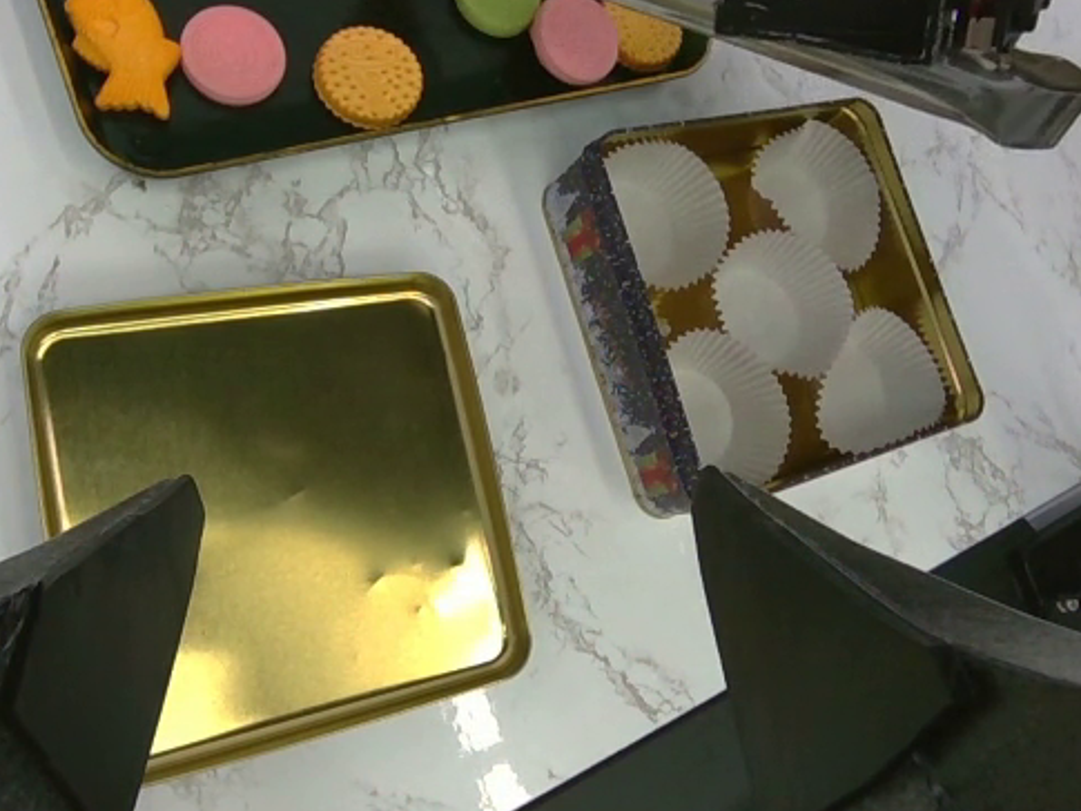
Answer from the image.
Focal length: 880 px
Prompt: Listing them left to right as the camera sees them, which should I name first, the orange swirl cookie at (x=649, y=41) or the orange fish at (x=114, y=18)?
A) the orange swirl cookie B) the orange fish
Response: B)

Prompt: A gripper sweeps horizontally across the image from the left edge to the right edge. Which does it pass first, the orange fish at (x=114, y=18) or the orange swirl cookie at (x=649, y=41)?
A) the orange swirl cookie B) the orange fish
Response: B)

